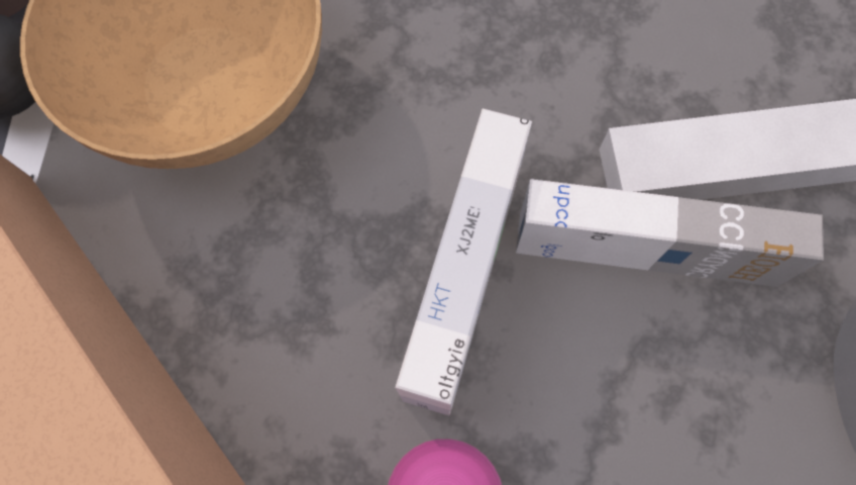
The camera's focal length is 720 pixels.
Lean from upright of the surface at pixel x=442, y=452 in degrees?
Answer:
~40 deg.
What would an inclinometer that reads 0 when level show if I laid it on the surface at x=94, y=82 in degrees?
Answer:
~48 deg.
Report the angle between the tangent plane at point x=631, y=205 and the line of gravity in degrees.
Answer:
~90 deg.
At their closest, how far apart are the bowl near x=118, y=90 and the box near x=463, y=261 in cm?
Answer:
~6.6cm.
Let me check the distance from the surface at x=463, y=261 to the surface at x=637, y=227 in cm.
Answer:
~6.3cm.
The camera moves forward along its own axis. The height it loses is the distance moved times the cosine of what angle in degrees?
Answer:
~18 deg.
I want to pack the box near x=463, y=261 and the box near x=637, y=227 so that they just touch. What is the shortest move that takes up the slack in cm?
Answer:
~0.5cm.
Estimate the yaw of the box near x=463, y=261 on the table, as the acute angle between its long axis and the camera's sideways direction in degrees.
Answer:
~73 deg.
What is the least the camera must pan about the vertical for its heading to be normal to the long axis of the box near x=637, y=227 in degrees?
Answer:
~8 deg.
